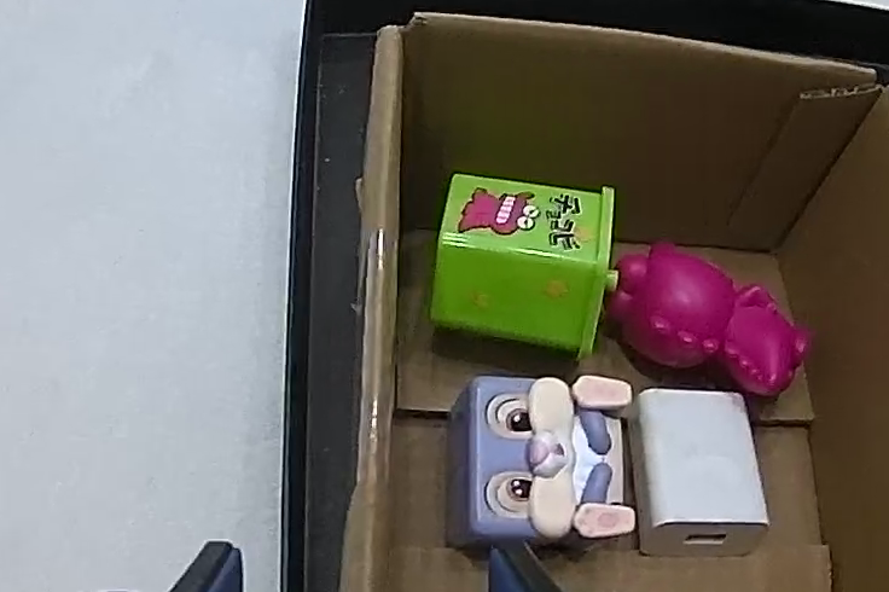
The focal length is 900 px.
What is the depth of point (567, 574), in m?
0.246
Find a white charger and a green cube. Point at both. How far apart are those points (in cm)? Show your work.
White charger: pixel (699, 475), depth ≈ 24.1 cm
Green cube: pixel (518, 276), depth ≈ 24.8 cm
Gap in the image plane ≈ 7.7 cm
Depth gap = 24.8 - 24.1 = 0.7 cm
Straight-line distance = √(gap in the image plane² + depth gap²) = √(7.7² + 0.7²) = 7.7 cm
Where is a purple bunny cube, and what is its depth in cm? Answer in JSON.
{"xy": [530, 469], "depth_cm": 22.9}
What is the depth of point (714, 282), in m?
0.257
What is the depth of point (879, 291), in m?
0.233
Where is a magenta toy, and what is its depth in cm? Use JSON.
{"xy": [706, 324], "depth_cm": 25.3}
